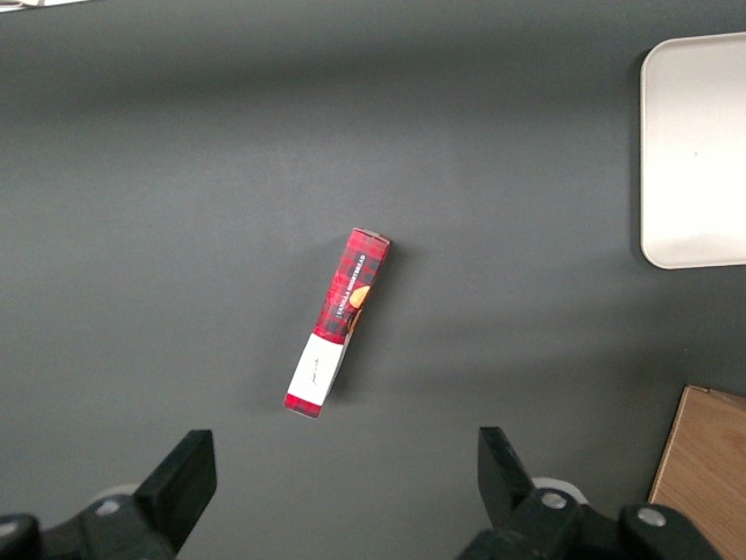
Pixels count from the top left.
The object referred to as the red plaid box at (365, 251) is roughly 8 in long.
